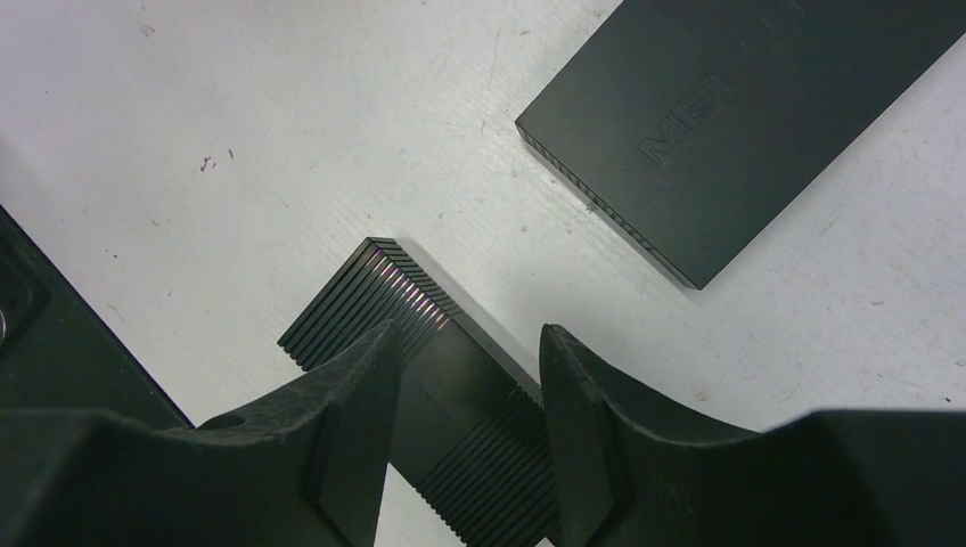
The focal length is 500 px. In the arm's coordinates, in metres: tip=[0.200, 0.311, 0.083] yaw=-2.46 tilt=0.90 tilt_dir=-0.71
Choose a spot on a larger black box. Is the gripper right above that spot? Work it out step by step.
Larger black box: pixel (715, 94)
Spot straight below the gripper: (509, 313)
Offset right in the picture ≈ 0.083 m
Offset up in the picture ≈ 0.086 m
Picture right, in the arm's axes = (cos(yaw), sin(yaw)) = (cos(-2.46), sin(-2.46)) = (-0.777, -0.630)
Picture up, in the arm's axes = (-sin(yaw), cos(yaw)) = (0.630, -0.777)
Move = offset right × picture right + offset up × picture up = 0.083 × (-0.777, -0.630) + 0.086 × (0.630, -0.777) = (-0.010, -0.119) m
Target = tip + move = (0.200, 0.311) + (-0.010, -0.119) = (0.190, 0.192) m
Distance to move = √((-0.010)² + (-0.119)²) = 0.119 m
Lined up (within 0.02 m)? 0.119 ≥ 0.02, so no
